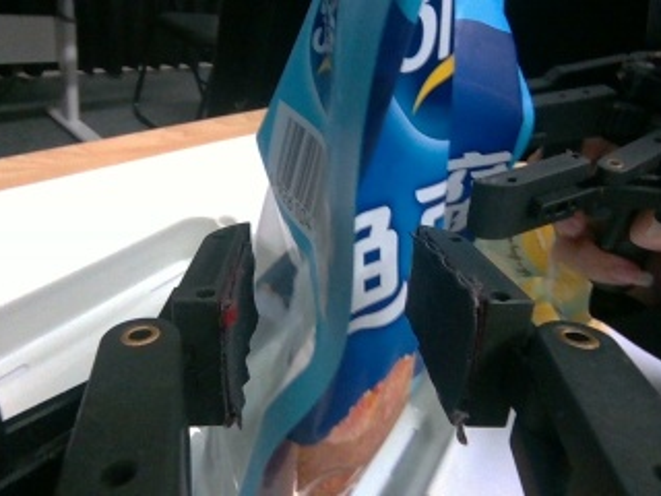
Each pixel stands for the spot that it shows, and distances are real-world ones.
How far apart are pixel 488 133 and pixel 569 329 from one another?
10.2 centimetres

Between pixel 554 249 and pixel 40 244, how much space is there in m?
0.315

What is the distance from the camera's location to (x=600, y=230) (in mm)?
228

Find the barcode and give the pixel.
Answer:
(300, 166)

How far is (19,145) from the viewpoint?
4.731 feet

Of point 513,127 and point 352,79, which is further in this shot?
point 513,127

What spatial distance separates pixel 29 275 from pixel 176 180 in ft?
0.540

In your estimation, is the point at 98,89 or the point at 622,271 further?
the point at 98,89

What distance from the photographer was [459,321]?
81mm

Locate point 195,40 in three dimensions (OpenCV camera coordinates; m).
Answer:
(-0.485, -0.743, 1.554)

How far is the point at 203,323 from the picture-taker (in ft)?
0.233

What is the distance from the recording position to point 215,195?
1.297 feet

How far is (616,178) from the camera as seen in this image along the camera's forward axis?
174 mm

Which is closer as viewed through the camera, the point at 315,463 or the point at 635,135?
the point at 315,463

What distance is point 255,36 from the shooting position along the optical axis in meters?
1.425

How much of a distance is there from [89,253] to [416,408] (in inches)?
9.15

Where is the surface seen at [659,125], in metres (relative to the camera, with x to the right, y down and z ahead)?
(0.134, -0.051, 0.196)

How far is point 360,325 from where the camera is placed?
12.1 centimetres
